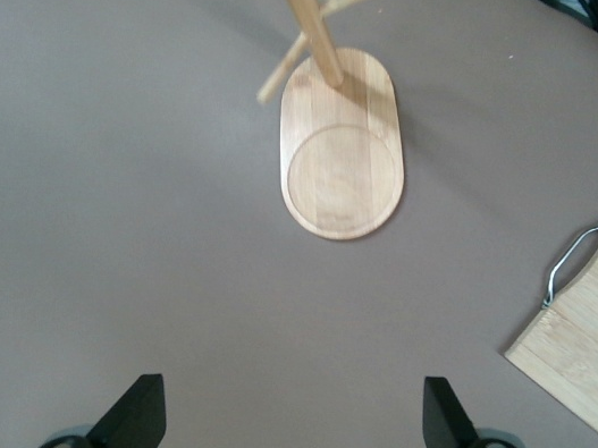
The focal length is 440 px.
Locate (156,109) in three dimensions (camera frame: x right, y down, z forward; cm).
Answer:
(-18.1, -14.6, 57.1)

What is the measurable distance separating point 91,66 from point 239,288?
1.203 feet

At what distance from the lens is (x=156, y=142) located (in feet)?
1.856

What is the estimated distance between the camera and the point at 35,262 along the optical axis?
0.592 metres

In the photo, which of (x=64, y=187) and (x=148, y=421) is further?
(x=64, y=187)

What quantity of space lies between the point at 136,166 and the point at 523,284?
47.4 cm

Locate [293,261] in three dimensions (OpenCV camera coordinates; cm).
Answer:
(-0.6, 4.3, 50.1)

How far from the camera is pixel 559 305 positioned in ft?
1.338

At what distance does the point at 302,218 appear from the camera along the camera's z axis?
0.495 meters

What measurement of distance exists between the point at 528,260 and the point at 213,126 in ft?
1.275

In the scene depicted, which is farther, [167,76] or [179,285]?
[167,76]

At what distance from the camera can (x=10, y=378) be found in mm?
581

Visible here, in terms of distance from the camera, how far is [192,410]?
0.512 m

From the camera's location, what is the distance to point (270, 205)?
51.6 centimetres

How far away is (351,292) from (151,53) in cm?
39.9

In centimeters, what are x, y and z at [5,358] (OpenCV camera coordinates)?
(-38.5, 17.7, 58.7)

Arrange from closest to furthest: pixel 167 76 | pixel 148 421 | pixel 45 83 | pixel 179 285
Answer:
pixel 148 421 → pixel 179 285 → pixel 167 76 → pixel 45 83

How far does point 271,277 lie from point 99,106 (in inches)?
12.98

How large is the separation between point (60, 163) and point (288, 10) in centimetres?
35.8

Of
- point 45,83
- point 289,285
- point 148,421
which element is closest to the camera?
point 148,421

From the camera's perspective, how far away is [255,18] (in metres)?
0.550

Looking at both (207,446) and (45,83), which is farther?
(45,83)

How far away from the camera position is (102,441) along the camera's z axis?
0.115 m
